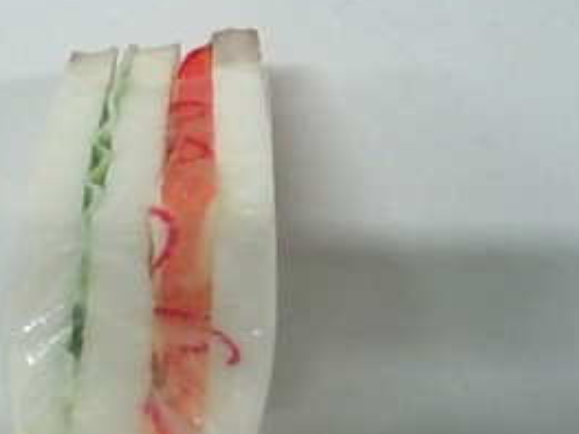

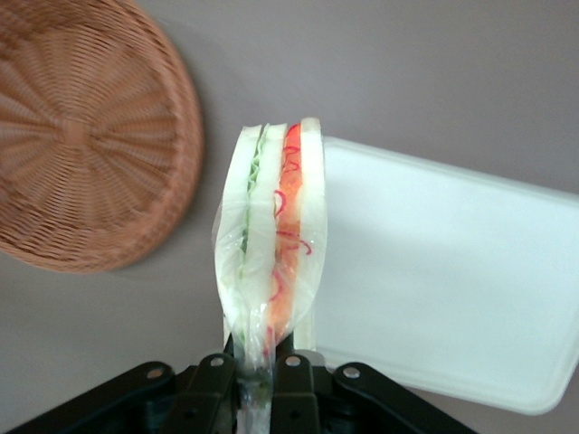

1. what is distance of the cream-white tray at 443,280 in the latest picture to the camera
41.7 centimetres.
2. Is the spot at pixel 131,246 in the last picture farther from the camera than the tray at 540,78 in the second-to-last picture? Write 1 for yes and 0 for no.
1
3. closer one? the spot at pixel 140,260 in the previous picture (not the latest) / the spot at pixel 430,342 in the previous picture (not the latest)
The spot at pixel 140,260 in the previous picture (not the latest).
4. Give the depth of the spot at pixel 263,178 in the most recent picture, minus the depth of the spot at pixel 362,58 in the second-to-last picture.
-8.5 centimetres.
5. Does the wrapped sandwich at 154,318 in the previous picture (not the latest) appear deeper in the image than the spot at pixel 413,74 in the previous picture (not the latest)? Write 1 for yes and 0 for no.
0
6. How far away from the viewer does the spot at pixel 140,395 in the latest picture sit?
10.0 centimetres.
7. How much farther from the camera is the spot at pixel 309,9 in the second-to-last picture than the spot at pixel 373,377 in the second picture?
13.4 centimetres.
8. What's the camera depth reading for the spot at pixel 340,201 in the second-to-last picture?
24.9 centimetres.
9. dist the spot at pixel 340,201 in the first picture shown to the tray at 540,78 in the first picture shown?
6.3 centimetres.
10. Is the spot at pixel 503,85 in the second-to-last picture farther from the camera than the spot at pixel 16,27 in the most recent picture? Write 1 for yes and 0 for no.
0
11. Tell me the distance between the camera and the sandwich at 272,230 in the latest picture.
14.2 centimetres.
